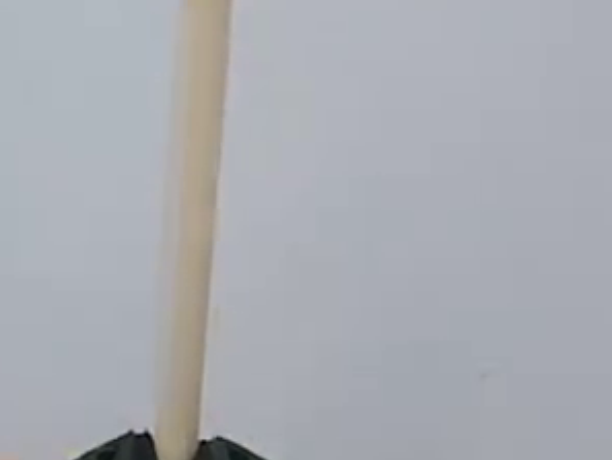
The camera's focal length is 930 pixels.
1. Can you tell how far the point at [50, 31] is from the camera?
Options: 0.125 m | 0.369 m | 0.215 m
0.369 m
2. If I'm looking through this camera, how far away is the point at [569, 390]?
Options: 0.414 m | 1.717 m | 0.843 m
0.414 m
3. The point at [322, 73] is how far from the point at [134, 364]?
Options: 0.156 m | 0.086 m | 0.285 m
0.156 m
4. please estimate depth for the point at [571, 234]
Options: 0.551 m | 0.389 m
0.389 m
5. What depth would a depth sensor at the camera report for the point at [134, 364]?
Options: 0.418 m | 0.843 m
0.418 m
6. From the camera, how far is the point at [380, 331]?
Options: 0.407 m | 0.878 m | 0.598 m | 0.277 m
0.407 m
